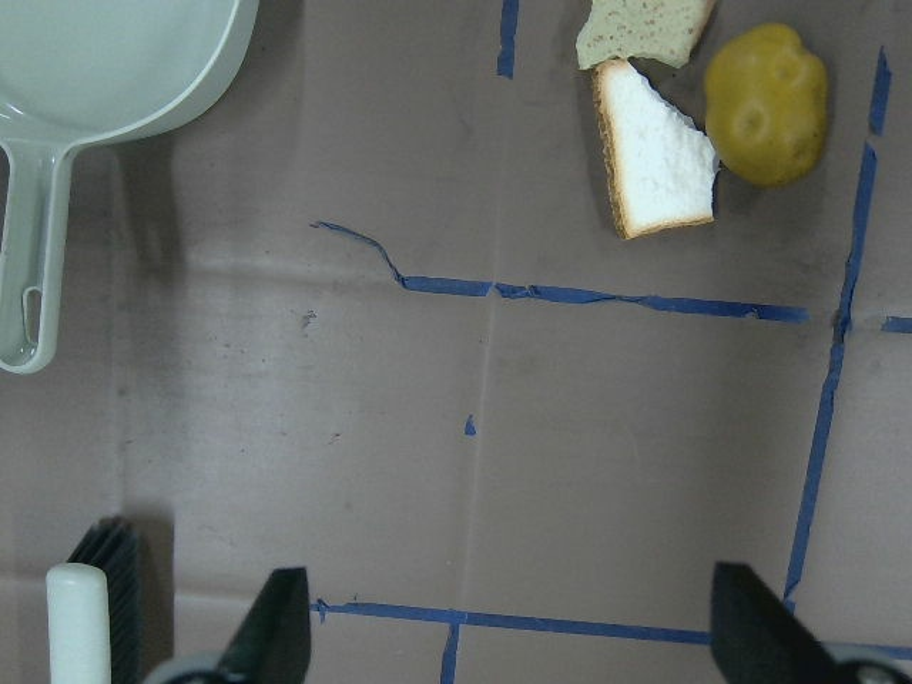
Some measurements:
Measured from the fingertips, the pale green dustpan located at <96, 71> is 0.426 metres away.
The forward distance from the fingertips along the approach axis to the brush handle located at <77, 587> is 0.247 metres.
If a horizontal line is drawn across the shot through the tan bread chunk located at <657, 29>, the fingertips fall below it.
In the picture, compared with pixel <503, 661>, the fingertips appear higher.
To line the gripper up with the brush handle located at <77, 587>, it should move 0.256 metres to the left and 0.127 metres down.
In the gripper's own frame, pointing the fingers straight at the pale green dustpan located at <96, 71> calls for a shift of 0.245 metres to the left and 0.200 metres up.
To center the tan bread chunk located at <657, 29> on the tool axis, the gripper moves 0.108 metres to the right and 0.220 metres up.
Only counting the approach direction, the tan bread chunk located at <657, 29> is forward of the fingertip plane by 0.268 metres.
